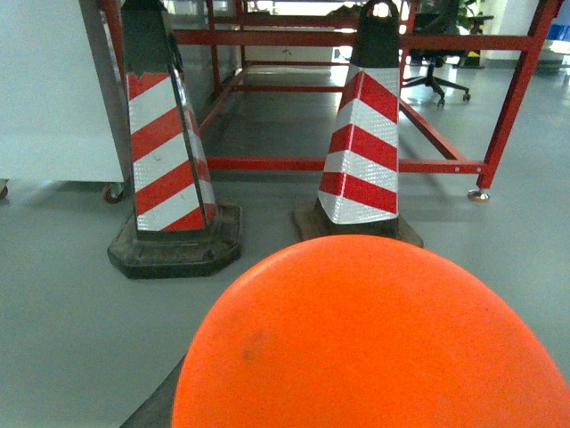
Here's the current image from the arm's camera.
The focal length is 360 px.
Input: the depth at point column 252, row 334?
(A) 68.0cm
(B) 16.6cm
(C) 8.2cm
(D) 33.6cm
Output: (C)
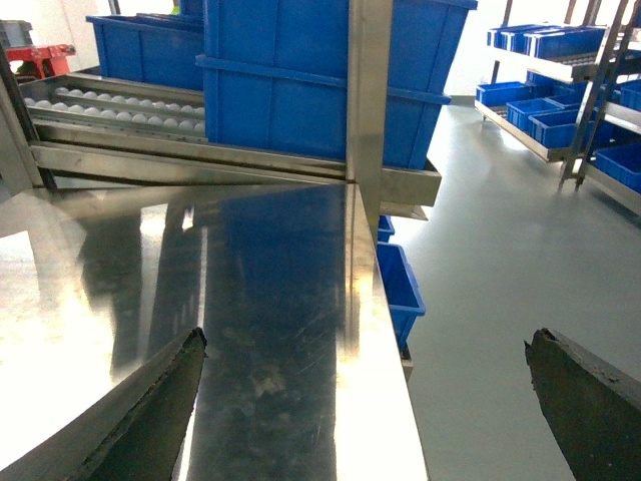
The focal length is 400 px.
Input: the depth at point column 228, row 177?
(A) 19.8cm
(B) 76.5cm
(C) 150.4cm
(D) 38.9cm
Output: (B)
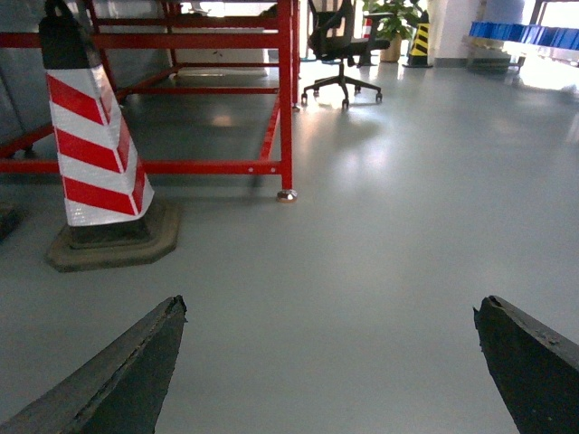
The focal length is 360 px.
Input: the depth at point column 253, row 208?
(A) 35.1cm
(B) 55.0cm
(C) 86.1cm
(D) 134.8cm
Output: (D)
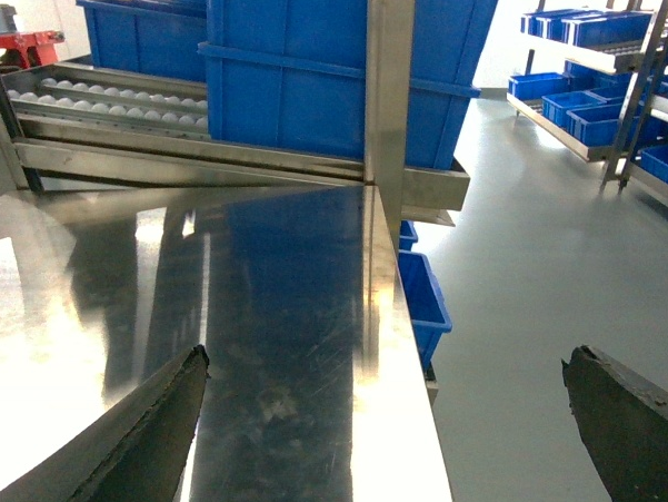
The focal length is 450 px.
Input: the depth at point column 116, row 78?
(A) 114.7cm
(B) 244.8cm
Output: (A)
